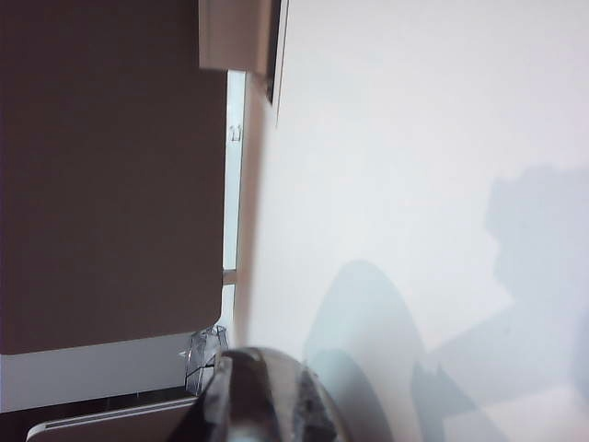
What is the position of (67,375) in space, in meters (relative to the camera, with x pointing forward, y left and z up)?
(2.055, 1.135, -0.761)

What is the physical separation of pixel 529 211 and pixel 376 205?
0.266 ft

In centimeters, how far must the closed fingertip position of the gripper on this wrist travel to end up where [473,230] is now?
7.4

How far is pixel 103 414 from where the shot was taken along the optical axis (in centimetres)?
75.7

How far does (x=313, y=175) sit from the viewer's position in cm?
26.2

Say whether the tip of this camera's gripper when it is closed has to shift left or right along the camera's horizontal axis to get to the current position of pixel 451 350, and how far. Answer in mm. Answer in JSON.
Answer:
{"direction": "right", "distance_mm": 58}

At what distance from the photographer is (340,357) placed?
230mm

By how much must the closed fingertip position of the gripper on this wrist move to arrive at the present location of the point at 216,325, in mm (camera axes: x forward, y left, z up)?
(631, 135, -147)

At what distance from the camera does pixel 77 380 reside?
6.824 feet

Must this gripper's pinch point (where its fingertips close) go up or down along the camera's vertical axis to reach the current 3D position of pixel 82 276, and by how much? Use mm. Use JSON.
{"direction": "down", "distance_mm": 35}

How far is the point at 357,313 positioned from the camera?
20.5cm

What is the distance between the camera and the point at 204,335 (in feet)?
2.38

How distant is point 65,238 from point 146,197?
0.11 meters

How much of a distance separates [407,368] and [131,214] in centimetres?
41.9

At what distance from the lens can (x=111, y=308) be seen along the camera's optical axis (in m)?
0.58

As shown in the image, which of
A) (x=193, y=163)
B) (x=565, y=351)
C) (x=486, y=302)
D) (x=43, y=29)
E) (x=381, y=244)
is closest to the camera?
(x=565, y=351)

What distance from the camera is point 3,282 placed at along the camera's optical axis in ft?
1.64

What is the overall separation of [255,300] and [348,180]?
0.30 meters

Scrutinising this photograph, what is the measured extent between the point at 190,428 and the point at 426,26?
5.34 inches

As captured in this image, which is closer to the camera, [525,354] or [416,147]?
[525,354]

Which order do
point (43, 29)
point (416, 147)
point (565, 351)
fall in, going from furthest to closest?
point (43, 29)
point (416, 147)
point (565, 351)

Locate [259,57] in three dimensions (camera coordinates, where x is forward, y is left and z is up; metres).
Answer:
(0.398, 0.038, 0.154)

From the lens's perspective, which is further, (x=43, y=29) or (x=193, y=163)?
(x=193, y=163)

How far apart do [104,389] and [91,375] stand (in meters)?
0.12

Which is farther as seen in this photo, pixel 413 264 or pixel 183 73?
pixel 183 73

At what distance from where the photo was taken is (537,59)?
0.10 meters

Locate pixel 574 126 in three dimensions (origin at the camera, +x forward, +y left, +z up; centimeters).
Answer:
(9.0, -5.9, 2.0)
